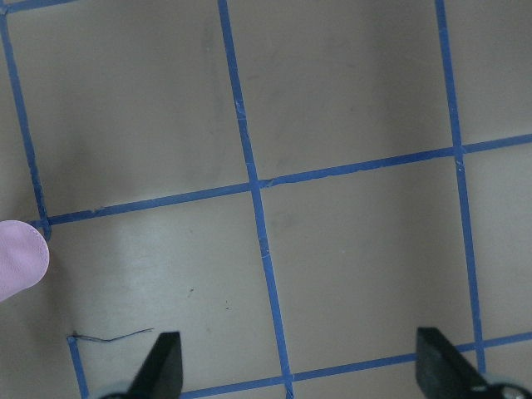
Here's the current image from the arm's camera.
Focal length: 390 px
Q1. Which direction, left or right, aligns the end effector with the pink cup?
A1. The pink cup? left.

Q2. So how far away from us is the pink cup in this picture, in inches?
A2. It's about 17.4 inches away.

